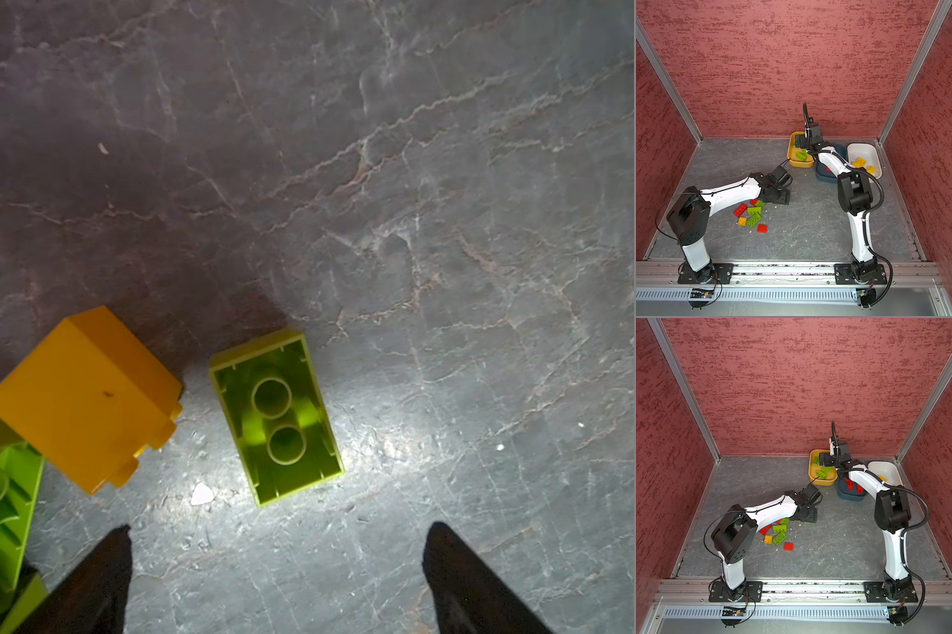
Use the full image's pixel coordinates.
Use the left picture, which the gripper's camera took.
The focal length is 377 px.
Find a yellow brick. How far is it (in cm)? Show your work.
Position in the image: (83, 400)
Edge pixels: (36, 347), (142, 451)
Size in the image = sqrt((142 - 36)^2 + (451 - 347)^2) = 148 px
Physical size ≈ 3.9 cm
Depth = focal length * physical size / size in the image = 377 * 3.9 / 148 = 9.9 cm
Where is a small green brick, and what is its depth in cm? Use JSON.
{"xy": [275, 416], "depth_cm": 12.3}
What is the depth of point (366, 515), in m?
0.158
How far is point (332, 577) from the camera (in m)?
0.160
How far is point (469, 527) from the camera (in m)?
0.165
